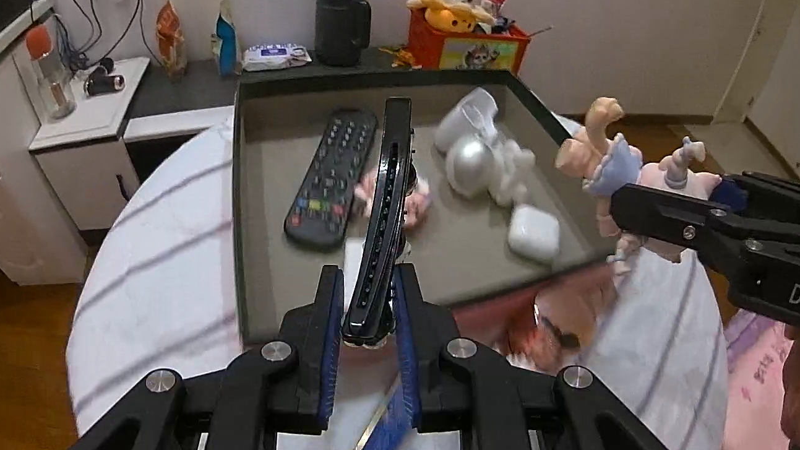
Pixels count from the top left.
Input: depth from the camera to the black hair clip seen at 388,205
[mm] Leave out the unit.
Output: 132
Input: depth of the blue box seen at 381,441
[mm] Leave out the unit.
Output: 168
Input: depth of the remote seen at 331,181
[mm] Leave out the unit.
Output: 295
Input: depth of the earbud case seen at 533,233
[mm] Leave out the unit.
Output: 266
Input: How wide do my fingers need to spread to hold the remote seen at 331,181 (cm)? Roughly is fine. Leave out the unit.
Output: 4
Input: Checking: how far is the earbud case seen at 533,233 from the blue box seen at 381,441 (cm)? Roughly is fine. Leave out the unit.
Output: 18
